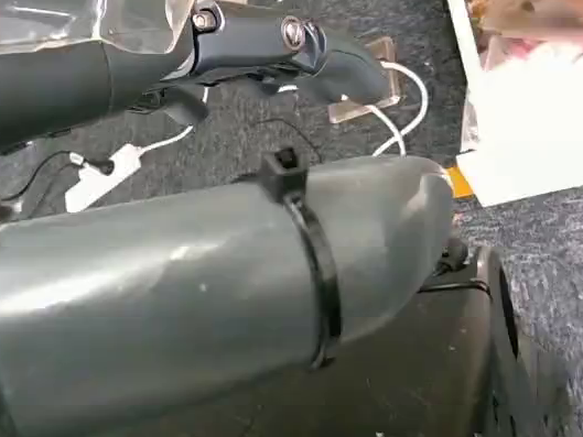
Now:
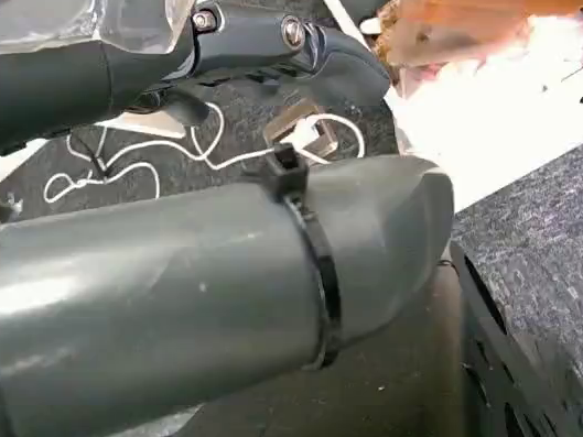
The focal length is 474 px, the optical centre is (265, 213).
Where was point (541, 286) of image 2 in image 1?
[563, 300]
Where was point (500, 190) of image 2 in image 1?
[555, 193]
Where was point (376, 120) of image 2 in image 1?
[447, 85]
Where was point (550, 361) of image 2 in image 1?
[546, 374]
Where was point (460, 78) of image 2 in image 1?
[554, 63]
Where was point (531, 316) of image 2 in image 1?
[542, 326]
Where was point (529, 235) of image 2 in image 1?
[569, 246]
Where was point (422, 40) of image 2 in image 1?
[526, 9]
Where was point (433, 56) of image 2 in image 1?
[532, 31]
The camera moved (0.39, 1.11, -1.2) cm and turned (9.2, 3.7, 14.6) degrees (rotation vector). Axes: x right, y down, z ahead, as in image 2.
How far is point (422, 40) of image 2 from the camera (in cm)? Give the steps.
Same point in image 1: (526, 9)
Lens distortion: small
Without the rotation = (526, 9) rotated by (-9.2, -3.7, -14.6) degrees = (429, 49)
Disparity in y = 49 - 40 = 9 px, too small to triangulate
Depth by eye ≈ 48.6 cm
